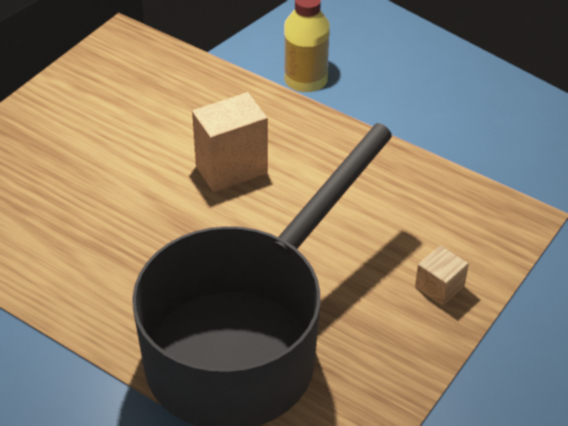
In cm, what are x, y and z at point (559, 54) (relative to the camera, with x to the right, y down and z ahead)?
(69.5, -39.9, 288.5)

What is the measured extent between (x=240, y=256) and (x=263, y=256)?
2.4 centimetres

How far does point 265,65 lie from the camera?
1.414 meters

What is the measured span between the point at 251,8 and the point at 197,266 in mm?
1985

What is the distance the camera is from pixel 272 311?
1.137 m

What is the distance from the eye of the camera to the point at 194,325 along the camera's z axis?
3.688ft

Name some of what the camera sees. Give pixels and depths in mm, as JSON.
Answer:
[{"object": "pot", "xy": [238, 312], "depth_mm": 1135}, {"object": "block", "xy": [441, 275], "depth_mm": 1128}]

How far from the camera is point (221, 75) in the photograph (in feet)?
4.581

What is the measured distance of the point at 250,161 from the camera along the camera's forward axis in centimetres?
125.1

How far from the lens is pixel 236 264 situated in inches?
44.31

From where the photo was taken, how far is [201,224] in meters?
1.224

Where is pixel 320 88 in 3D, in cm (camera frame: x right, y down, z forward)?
(4.4, -15.1, 138.3)

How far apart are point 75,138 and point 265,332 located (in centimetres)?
36.0

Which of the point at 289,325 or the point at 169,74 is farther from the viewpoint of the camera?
the point at 169,74

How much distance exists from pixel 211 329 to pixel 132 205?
197mm

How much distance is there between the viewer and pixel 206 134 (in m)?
1.207

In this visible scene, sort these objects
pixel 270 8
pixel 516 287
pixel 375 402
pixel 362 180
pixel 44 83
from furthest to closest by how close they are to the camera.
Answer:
pixel 270 8, pixel 44 83, pixel 362 180, pixel 516 287, pixel 375 402

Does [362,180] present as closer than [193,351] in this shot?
No
